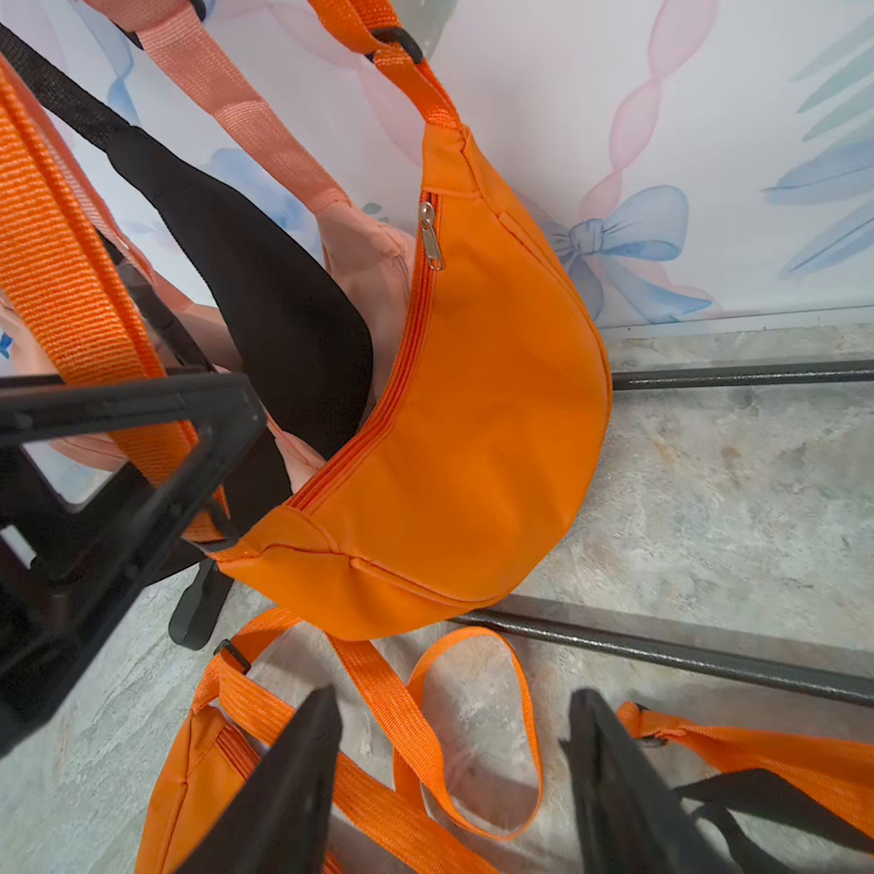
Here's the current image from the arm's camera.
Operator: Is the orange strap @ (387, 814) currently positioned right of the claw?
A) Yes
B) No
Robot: B) No
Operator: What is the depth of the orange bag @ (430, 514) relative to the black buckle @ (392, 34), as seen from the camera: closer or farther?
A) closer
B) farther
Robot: B) farther
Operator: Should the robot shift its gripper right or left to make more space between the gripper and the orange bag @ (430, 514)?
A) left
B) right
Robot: B) right
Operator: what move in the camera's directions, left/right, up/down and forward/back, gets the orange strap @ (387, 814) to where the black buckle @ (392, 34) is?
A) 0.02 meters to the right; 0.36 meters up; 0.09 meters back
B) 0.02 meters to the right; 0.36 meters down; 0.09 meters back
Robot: A) 0.02 meters to the right; 0.36 meters up; 0.09 meters back
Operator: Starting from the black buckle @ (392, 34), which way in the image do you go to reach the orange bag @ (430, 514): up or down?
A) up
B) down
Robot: B) down
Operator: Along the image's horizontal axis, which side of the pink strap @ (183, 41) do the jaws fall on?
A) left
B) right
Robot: B) right
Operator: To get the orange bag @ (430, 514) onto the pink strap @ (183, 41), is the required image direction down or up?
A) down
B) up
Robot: B) up
